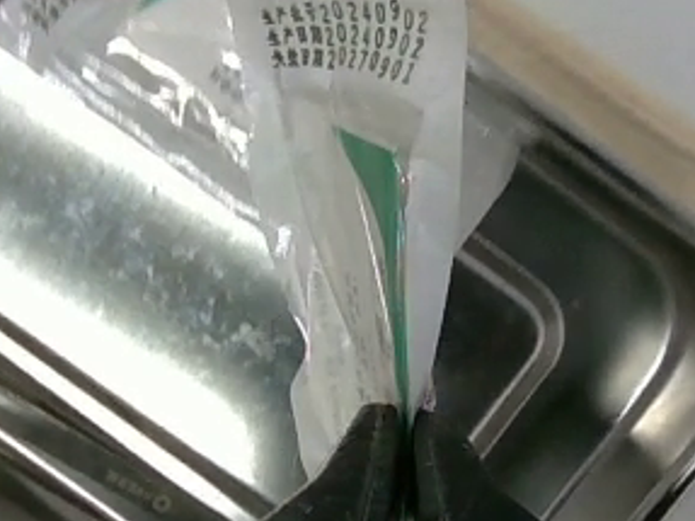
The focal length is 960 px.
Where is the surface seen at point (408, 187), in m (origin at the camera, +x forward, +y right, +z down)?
(0.135, 0.009, -0.010)

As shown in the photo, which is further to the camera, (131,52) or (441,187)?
(131,52)

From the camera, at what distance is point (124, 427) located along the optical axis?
0.845ft

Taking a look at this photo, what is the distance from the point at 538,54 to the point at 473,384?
8.8 centimetres

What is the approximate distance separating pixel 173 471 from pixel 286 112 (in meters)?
0.150

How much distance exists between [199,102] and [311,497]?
15.9cm

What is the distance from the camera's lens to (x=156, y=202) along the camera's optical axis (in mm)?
251

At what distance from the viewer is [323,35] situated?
129mm

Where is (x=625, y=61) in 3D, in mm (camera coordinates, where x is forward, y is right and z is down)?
(244, 72, -51)

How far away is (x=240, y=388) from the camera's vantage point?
0.254 m

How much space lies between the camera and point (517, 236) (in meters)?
0.247

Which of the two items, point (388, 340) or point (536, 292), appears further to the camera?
point (536, 292)

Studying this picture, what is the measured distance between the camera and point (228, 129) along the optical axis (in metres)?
0.245

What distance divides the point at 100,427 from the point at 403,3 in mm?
171

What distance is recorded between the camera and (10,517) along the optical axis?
0.254 meters

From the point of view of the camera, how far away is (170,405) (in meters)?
0.256

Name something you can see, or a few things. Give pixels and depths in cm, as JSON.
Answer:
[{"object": "white packet", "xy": [369, 129], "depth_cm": 13.2}]
